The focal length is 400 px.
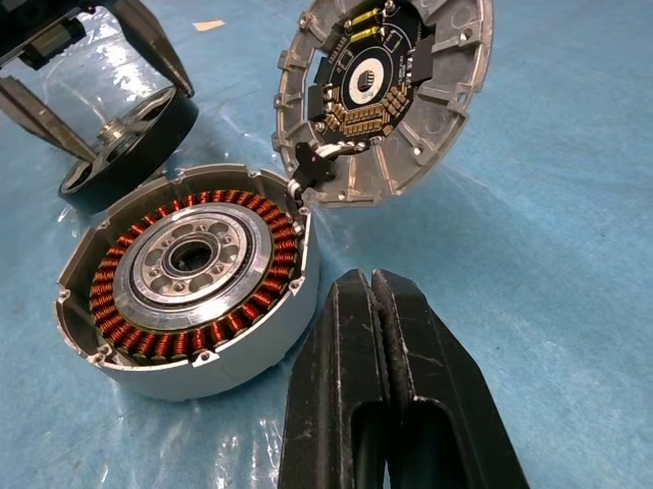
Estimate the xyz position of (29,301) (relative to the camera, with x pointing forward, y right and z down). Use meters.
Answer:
(0.183, -0.134, 0.025)

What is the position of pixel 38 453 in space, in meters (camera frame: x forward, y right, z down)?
(0.139, -0.098, 0.072)

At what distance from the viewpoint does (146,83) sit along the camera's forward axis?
0.310m

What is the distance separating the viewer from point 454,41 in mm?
110

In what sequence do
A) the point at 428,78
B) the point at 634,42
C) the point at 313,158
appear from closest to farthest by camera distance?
the point at 428,78
the point at 313,158
the point at 634,42

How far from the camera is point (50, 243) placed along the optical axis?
20.6cm

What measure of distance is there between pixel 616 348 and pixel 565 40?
8.90 inches

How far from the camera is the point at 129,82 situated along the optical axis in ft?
1.035

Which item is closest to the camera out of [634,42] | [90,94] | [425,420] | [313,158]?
[425,420]

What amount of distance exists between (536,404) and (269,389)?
0.087 m

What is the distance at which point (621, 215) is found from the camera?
0.168m

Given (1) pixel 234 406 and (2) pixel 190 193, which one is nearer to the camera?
(1) pixel 234 406

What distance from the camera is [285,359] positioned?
0.487ft

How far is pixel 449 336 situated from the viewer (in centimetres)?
7.1

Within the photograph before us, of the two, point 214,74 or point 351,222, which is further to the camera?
point 214,74

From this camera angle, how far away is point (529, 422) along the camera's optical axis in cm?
12.4

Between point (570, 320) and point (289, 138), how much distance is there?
4.95 inches

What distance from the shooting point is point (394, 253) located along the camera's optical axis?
6.78 inches

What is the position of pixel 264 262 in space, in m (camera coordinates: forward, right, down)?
(0.144, -0.020, 0.005)

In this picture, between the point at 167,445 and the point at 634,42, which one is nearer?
the point at 167,445

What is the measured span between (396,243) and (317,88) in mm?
72

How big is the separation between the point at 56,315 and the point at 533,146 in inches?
8.64

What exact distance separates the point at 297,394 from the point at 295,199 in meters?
0.102
